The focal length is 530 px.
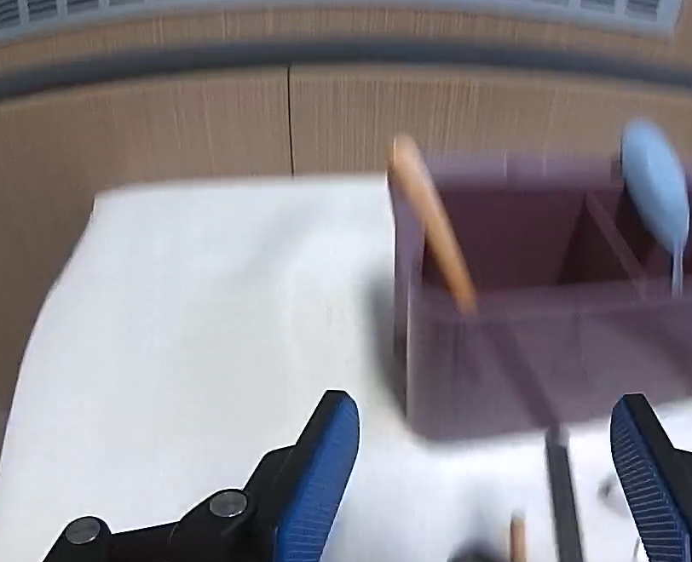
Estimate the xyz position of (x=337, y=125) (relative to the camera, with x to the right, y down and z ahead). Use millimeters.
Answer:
(-9, -117, 387)

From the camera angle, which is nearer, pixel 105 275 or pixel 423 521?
pixel 423 521

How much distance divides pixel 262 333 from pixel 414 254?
5.48 inches

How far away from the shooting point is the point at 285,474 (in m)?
0.089

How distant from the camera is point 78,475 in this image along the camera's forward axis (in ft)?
0.769

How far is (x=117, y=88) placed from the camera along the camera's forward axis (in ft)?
1.183

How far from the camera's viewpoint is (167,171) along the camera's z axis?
0.411 m

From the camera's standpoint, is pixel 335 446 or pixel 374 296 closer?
pixel 335 446

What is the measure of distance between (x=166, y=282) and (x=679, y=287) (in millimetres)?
294

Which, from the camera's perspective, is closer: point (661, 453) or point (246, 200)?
point (661, 453)

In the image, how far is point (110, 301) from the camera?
12.70 inches

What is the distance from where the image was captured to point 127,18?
1.055 feet

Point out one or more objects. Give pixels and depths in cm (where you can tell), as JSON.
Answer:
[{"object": "purple holder", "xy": [591, 334], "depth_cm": 18.4}, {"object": "wooden stick", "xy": [431, 237]}, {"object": "blue spoon", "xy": [654, 192], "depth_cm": 21.4}, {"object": "dark flat handle", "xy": [568, 530], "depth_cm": 20.4}, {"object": "white cloth", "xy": [197, 367], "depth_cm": 28.4}]

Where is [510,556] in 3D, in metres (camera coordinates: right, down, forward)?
(0.065, 0.122, 0.199)

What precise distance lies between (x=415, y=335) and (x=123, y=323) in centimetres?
20.3

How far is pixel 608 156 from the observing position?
15.64 inches

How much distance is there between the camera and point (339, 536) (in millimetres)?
214

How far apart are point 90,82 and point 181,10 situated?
0.329 feet
